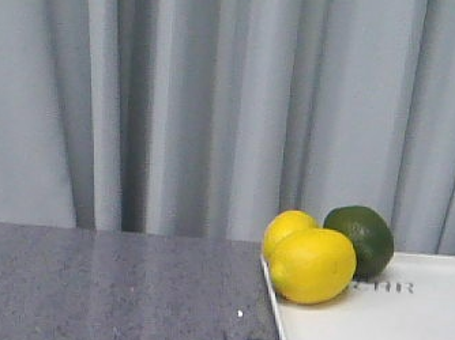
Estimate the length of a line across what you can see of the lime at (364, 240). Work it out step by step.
Physical size ~ 7.0 cm
Edge pixels: (344, 207), (382, 269)
Size in pixels = sqrt((382 - 344)**2 + (269 - 207)**2) = 73 px
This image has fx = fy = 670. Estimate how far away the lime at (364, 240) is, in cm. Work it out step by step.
Depth = focal length * physical size / size in pixels = 670 * 7.0 / 73 = 64.2 cm
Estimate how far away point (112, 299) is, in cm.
55.8
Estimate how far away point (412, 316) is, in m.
0.565
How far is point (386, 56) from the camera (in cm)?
68.7
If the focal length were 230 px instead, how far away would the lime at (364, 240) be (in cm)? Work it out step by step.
Depth = focal length * physical size / size in pixels = 230 * 7.0 / 73 = 22.1 cm
